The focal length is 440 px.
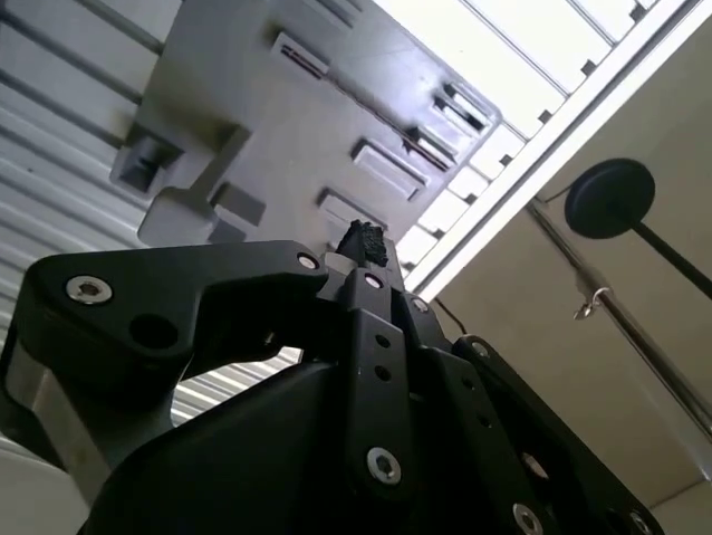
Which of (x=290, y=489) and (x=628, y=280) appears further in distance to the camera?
(x=628, y=280)

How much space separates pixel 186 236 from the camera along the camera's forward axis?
0.684 ft

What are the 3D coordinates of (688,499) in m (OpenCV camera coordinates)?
(1.598, 1.117, 2.115)

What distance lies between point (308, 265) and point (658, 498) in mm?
2750

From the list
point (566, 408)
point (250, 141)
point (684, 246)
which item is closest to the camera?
point (250, 141)

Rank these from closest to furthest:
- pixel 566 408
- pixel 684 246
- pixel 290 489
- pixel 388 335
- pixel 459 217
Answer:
pixel 290 489, pixel 388 335, pixel 459 217, pixel 684 246, pixel 566 408

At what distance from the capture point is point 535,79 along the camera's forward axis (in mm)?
308

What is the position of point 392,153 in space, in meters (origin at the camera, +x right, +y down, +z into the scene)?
(0.027, -0.084, 0.326)

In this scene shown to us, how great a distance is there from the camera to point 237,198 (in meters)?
0.329

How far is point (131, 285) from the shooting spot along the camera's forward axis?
0.074 metres

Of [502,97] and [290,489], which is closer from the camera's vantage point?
[290,489]

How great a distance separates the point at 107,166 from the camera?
0.337 meters

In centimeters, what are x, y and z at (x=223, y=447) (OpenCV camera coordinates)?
(-1.8, 2.5, 6.1)

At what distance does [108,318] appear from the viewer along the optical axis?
6.6cm

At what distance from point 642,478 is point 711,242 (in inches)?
51.26

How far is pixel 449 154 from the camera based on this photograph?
0.325 metres

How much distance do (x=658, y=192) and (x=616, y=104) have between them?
44.10 inches

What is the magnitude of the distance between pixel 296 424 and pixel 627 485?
8.460ft

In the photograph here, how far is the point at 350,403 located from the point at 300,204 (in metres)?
0.288

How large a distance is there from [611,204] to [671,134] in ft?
0.718

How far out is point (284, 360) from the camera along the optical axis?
1.475ft

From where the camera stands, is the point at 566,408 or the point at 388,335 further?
the point at 566,408

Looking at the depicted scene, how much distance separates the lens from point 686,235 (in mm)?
1302
